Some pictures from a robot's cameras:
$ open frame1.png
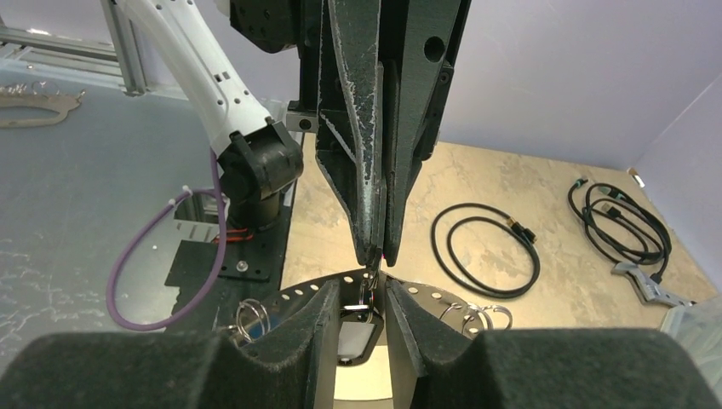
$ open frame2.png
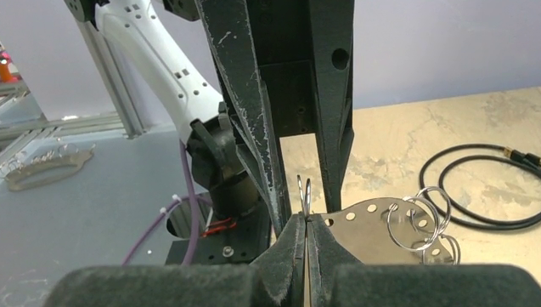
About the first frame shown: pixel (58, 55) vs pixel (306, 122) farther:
pixel (58, 55)
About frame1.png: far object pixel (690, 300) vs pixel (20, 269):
pixel (690, 300)
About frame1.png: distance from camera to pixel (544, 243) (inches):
23.8
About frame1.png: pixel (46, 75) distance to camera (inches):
24.4
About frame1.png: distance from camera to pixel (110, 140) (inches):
21.8
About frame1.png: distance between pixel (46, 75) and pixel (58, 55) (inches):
2.9
